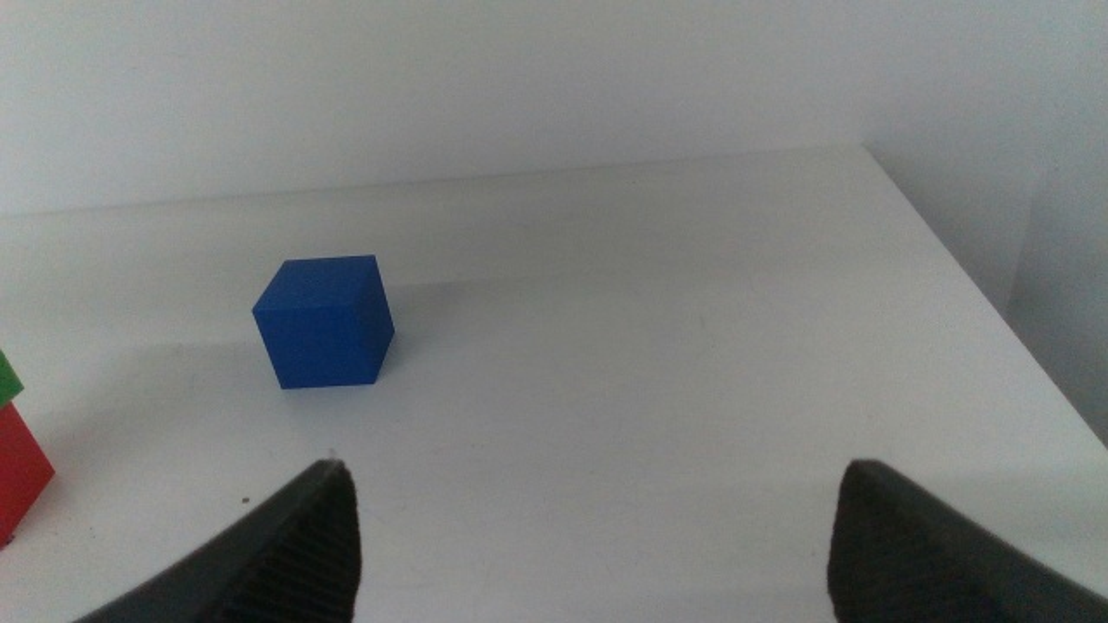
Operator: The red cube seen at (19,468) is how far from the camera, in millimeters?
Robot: That's 354 mm.
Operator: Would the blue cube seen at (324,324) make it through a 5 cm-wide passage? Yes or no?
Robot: no
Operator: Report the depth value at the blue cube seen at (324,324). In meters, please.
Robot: Around 0.395 m.
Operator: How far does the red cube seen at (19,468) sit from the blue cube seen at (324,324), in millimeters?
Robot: I'd say 147 mm.
